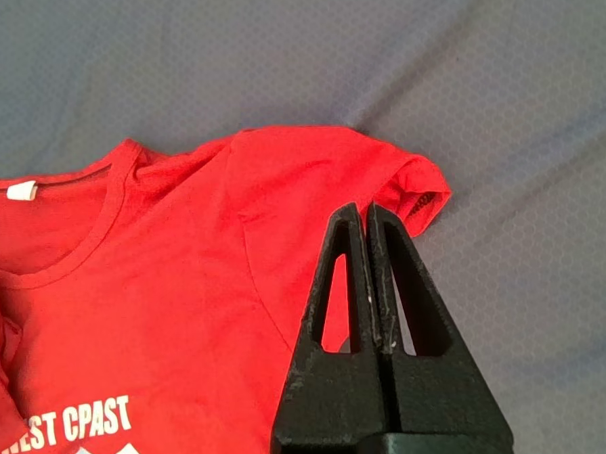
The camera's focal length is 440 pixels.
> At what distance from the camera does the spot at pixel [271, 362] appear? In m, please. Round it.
0.32
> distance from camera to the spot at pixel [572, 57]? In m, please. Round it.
0.28
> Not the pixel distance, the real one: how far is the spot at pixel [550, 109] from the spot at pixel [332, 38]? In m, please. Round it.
0.17
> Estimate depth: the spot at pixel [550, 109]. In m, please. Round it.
0.29
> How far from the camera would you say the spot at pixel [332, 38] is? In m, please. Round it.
0.33
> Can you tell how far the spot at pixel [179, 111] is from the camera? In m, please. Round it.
0.37
